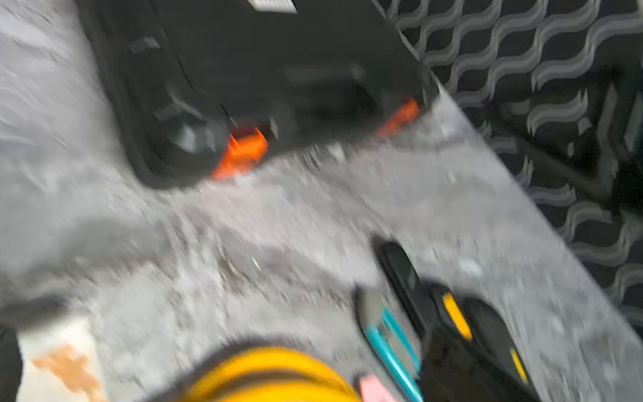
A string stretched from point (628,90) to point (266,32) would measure 26cm.
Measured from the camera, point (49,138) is 29cm away.
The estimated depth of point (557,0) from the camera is 62cm.
